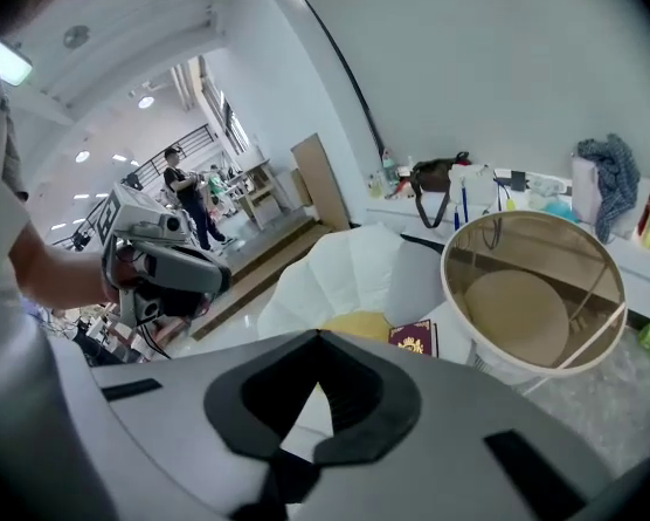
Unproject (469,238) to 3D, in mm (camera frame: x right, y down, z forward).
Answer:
(567, -78, 579)

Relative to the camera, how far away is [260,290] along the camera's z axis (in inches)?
64.30

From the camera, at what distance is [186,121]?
4672mm

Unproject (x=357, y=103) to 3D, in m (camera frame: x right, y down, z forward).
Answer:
(0.239, -1.125, 0.990)

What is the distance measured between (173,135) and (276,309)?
337.42 inches

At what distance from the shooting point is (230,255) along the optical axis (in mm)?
2120

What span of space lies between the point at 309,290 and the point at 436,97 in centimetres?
123.0

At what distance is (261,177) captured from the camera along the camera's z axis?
206.3 centimetres

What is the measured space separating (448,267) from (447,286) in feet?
0.32

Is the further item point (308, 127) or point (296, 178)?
point (296, 178)

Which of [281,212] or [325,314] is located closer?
[325,314]

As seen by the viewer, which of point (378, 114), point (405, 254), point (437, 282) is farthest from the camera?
point (378, 114)

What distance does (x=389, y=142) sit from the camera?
1.06 m

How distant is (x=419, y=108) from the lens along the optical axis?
2.421 ft

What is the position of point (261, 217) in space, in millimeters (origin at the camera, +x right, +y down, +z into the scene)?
(-945, -633, 2472)

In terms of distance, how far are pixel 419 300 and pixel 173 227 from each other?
2.226 ft

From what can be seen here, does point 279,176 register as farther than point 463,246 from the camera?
Yes

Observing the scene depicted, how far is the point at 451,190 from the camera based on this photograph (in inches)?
28.98

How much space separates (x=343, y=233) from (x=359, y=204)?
2.396 ft

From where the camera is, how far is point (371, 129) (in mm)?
1105

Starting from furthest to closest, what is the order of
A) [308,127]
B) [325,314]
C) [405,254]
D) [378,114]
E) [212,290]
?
[308,127], [378,114], [325,314], [405,254], [212,290]

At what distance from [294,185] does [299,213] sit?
15.11 inches

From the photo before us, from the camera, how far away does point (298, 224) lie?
208.4 centimetres
